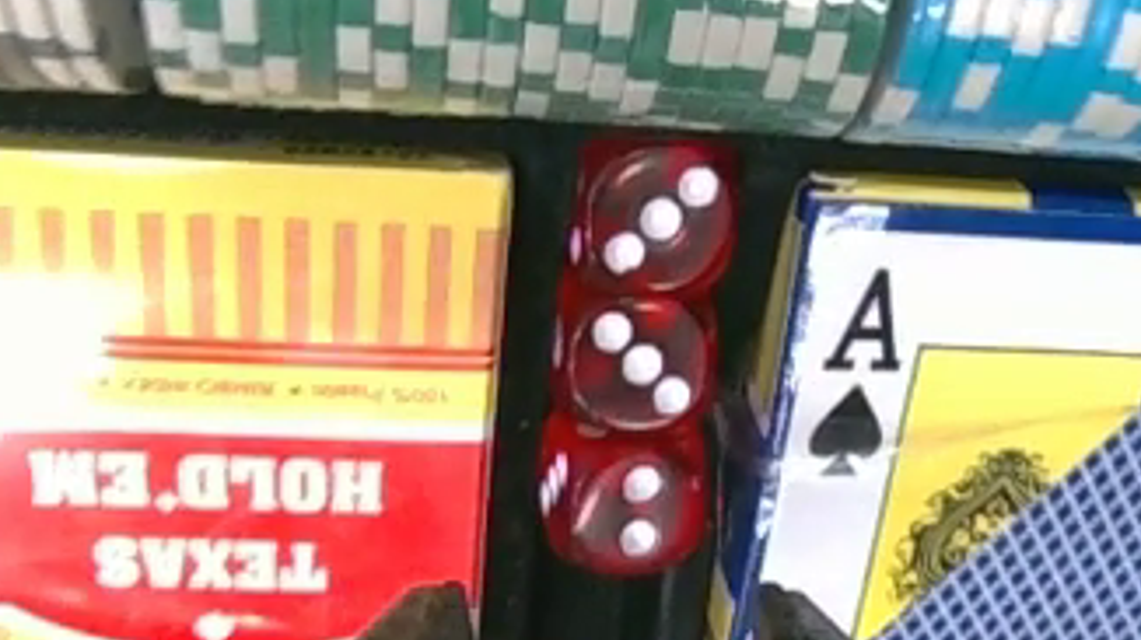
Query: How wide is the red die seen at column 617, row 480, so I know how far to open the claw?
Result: Approximately 0.021 meters.
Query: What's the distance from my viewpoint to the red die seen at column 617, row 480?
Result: Approximately 0.183 meters.
